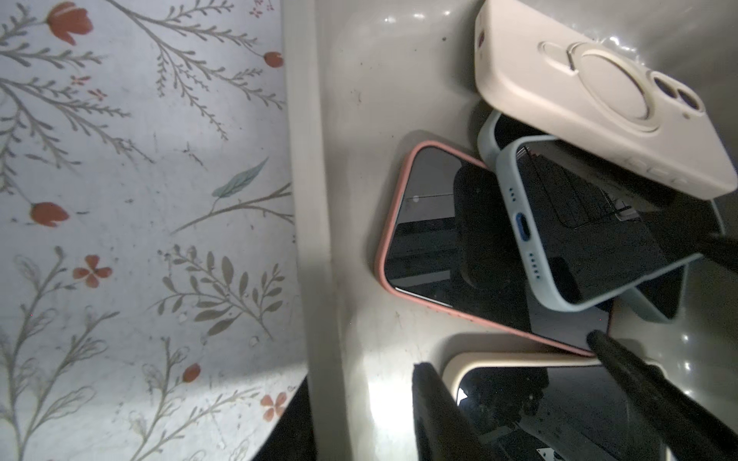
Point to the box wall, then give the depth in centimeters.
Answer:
[359,100], 13.0 centimeters

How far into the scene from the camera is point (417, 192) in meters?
0.125

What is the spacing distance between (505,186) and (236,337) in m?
0.136

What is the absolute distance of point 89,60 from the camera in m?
0.109

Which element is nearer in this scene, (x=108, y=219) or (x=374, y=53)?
(x=108, y=219)

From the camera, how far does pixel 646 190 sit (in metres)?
0.137

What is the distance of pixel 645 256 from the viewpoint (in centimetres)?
12.4

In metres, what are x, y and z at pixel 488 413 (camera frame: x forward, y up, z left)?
(0.126, -0.084, -0.059)

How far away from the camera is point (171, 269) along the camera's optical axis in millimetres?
112

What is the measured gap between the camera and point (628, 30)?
15.8cm

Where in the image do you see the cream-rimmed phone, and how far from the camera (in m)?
(559, 400), 0.137 m

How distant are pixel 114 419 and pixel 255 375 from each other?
0.055 m

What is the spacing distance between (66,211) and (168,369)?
7.3cm

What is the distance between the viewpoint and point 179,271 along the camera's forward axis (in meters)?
0.113

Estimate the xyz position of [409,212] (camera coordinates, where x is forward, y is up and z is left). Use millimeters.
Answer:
(123, 8, -19)

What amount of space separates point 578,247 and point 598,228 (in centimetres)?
1.8

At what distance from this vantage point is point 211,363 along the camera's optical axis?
114mm

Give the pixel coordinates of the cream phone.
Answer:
(579,92)

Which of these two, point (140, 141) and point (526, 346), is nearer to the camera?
point (140, 141)

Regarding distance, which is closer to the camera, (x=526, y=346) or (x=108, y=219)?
(x=108, y=219)
